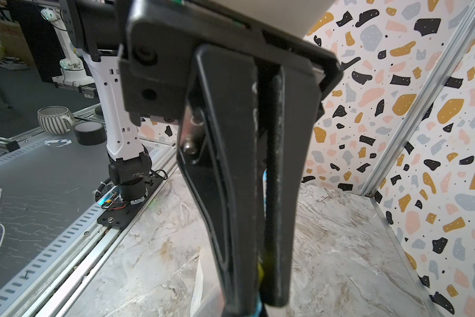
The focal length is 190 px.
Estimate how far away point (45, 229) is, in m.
0.44
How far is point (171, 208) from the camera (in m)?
0.54
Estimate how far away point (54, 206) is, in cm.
48.5
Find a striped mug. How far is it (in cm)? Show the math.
Position in the image: (56, 119)
Endpoints: (56, 106), (56, 134)
Span in the image = 134 - 106 = 28 px
Real span ~ 10.6 cm
Depth = focal length * real span / span in the image = 190 * 10.6 / 28 = 71.9 cm
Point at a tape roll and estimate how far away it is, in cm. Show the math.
Position in the image: (89, 132)
Endpoints: (88, 121), (92, 145)
Span in the image = sqrt((92 - 88)**2 + (145 - 121)**2) = 24 px
Real span ~ 9.4 cm
Depth = focal length * real span / span in the image = 190 * 9.4 / 24 = 74.4 cm
